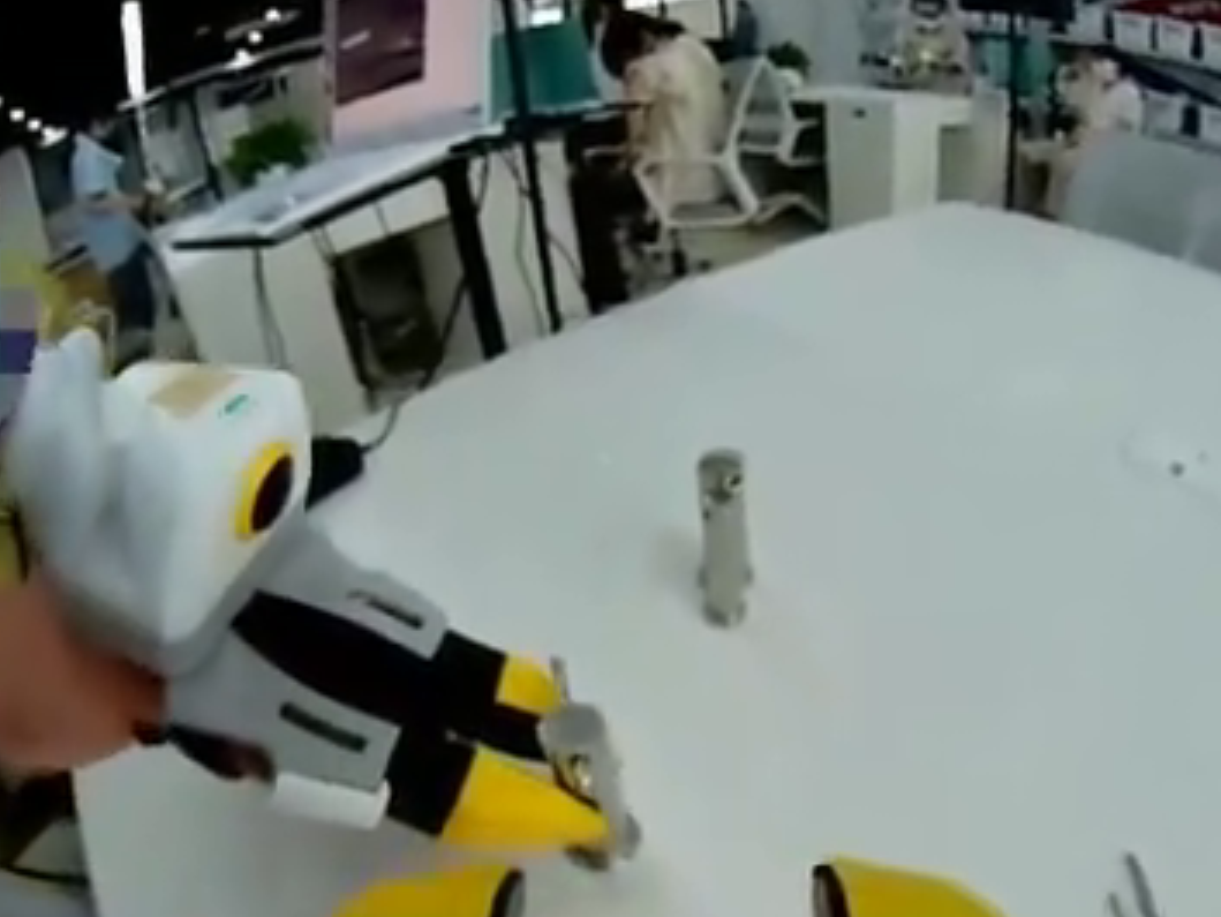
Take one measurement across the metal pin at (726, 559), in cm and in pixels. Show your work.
Actual span ~ 7.5 cm
Endpoints: (726, 451), (726, 624)
Apparent span = 624 - 451 = 173 px
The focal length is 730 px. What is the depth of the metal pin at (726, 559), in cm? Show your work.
Distance from the camera = focal length * actual span / apparent span = 730 * 7.5 / 173 = 31.6 cm
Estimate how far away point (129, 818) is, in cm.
25.2
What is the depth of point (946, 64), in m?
3.524
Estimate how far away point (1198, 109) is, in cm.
301.4
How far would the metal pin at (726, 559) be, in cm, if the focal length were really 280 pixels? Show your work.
Distance from the camera = focal length * actual span / apparent span = 280 * 7.5 / 173 = 12.1 cm
